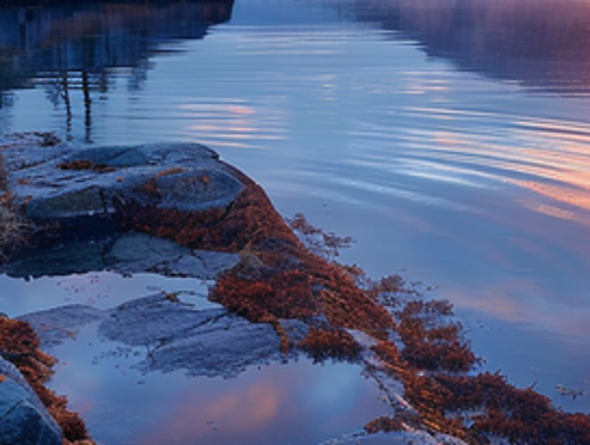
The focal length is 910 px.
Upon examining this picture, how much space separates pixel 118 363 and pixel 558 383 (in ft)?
12.1

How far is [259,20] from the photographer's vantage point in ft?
189

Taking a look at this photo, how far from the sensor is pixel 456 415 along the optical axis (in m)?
7.12

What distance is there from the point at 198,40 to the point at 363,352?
35.2 m

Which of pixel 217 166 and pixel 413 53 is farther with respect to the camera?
pixel 413 53

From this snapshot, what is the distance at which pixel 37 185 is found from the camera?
38.2 ft

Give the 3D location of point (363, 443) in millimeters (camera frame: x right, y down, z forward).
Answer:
(469, 1484, 6169)

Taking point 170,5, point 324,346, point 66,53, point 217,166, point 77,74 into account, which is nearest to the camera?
point 324,346

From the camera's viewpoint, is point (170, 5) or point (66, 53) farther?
point (170, 5)

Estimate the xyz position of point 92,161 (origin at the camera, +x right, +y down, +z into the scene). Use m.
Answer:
(-2.73, -0.84, 12.64)

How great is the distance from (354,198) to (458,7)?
63.8 meters

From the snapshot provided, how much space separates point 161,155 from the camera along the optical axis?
12403mm

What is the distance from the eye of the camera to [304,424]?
652 centimetres

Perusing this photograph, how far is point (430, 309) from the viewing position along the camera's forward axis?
9.41m

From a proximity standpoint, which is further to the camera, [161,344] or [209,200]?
[209,200]

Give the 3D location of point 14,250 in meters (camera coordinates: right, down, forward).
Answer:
(-3.07, 0.30, 10.38)

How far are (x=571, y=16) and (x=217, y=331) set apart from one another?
191ft

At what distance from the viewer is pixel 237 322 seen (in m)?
8.26

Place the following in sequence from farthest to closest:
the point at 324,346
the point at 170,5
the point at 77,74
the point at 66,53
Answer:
the point at 170,5 → the point at 66,53 → the point at 77,74 → the point at 324,346

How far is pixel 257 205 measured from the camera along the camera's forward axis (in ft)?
37.2

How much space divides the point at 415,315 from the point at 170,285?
2515mm

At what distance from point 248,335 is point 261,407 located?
1.23m

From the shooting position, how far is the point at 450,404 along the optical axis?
726cm
